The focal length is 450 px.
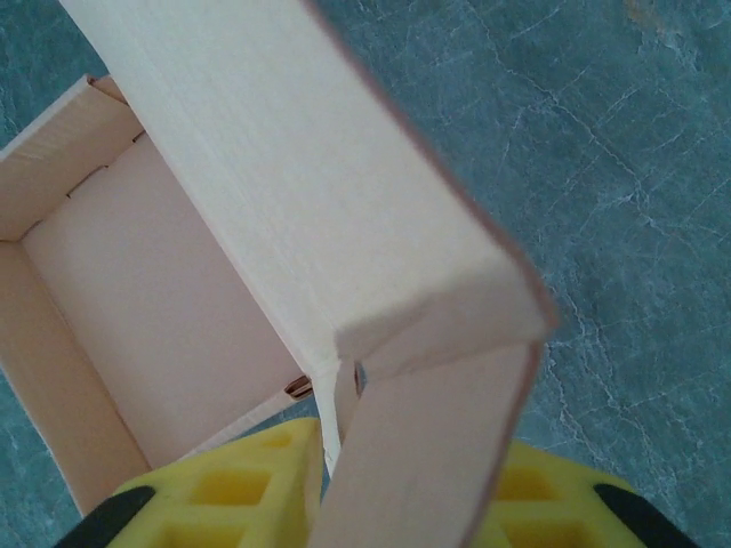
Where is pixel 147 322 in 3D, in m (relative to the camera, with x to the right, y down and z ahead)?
(-0.107, 0.025, 0.215)

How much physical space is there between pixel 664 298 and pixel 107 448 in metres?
0.25

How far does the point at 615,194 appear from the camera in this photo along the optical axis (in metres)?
0.18

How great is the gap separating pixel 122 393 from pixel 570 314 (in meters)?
0.21

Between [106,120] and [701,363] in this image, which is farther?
[106,120]

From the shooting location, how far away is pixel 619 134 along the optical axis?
17.6 cm

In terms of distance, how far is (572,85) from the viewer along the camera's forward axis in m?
0.18

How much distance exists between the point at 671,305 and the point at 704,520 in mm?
83

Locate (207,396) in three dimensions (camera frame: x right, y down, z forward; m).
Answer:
(-0.076, 0.059, 0.208)

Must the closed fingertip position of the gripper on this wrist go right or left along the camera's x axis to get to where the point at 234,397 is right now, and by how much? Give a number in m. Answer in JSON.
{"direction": "left", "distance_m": 0.063}

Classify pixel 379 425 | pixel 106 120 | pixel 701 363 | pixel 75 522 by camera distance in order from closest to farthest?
pixel 379 425 < pixel 701 363 < pixel 106 120 < pixel 75 522

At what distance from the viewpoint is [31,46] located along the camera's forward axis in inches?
8.96

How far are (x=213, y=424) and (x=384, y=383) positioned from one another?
17.0 cm

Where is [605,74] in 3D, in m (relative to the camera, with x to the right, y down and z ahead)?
(0.094, -0.078, 0.177)

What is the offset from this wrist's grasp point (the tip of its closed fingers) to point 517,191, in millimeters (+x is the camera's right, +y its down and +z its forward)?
(60, -68, 90)

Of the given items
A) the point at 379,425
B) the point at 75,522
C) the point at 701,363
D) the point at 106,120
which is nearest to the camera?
the point at 379,425

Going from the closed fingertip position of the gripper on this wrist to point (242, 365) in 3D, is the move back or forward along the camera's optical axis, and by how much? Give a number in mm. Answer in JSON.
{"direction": "forward", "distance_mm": 111}

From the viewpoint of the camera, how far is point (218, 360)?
207mm

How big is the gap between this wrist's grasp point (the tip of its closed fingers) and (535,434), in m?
0.12

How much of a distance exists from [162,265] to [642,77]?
0.22 meters

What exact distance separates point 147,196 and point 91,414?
0.344ft

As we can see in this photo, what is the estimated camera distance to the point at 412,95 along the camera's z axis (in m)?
0.19

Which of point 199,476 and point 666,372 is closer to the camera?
point 199,476

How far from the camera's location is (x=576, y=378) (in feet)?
0.59

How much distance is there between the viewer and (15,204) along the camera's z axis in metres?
0.20

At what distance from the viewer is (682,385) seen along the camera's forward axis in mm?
172
